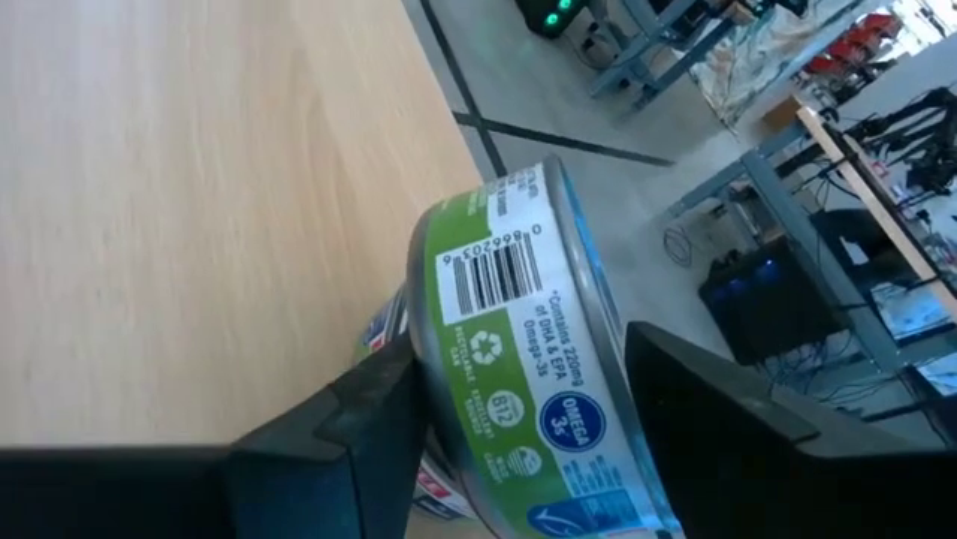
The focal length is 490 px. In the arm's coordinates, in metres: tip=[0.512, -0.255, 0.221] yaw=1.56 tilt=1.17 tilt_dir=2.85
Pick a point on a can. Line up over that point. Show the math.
Can: pixel (513, 315)
Where the gripper would land: (529, 353)
Error right in the picture ≈ -0.017 m
Error up in the picture ≈ -0.006 m, after correcting for the viewing angle (in raw pixels, the point is above the landing spot)
Picture right, in the arm's axes = (cos(yaw), sin(yaw)) = (cos(1.56), sin(1.56)) = (0.011, 1.000)
Picture up, in the arm's axes = (-sin(yaw), cos(yaw)) = (-1.000, 0.011)
Move = error right × picture right + error up × picture up = -0.017 × (0.011, 1.000) + (-0.006) × (-1.000, 0.011) = (0.006, -0.017) m
Goal = tip + move = (0.512, -0.255) + (0.006, -0.017) = (0.518, -0.272) m
Distance to move = √(0.006² + (-0.017)²) = 0.018 m
Lined up to begin with (within 0.02 m)? 0.018 < 0.02, so yes
